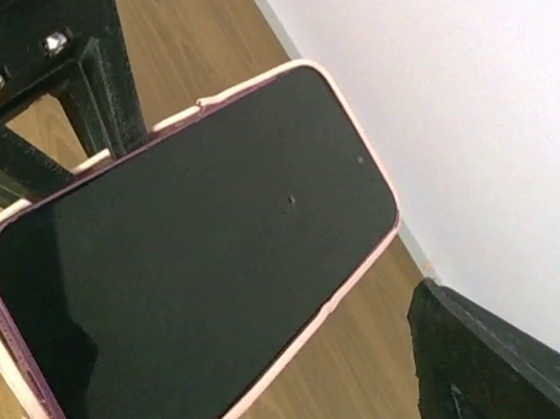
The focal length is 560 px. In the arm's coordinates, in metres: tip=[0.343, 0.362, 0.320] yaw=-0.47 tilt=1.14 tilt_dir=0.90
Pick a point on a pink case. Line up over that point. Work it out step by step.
Pink case: pixel (29, 386)
Going straight down, the gripper lands at: (125, 376)
Error right in the picture ≈ -0.022 m
Error up in the picture ≈ -0.003 m
Picture right, in the arm's axes = (cos(yaw), sin(yaw)) = (cos(-0.47), sin(-0.47)) = (0.892, -0.453)
Picture up, in the arm's axes = (-sin(yaw), cos(yaw)) = (0.453, 0.892)
Move = error right * picture right + error up * picture up = -0.022 * (0.892, -0.453) + (-0.003) * (0.453, 0.892) = (-0.021, 0.007) m
New position = tip + move = (0.343, 0.362) + (-0.021, 0.007) = (0.322, 0.369) m
Distance to move = sqrt((-0.021)^2 + 0.007^2) = 0.022 m
Already lined up (within 0.02 m)? 0.022 >= 0.02, so no
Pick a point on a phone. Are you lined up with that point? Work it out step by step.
Phone: pixel (148, 294)
Going straight down, the gripper lands at: (125, 376)
Error right in the picture ≈ 0.003 m
Error up in the picture ≈ 0.020 m
Picture right, in the arm's axes = (cos(yaw), sin(yaw)) = (cos(-0.47), sin(-0.47)) = (0.892, -0.453)
Picture up, in the arm's axes = (-sin(yaw), cos(yaw)) = (0.453, 0.892)
Move = error right * picture right + error up * picture up = 0.003 * (0.892, -0.453) + 0.020 * (0.453, 0.892) = (0.012, 0.016) m
New position = tip + move = (0.343, 0.362) + (0.012, 0.016) = (0.355, 0.378) m
Distance to move = sqrt(0.012^2 + 0.016^2) = 0.02000 m
Lined up (within 0.02 m)? 0.02000 >= 0.02, so no
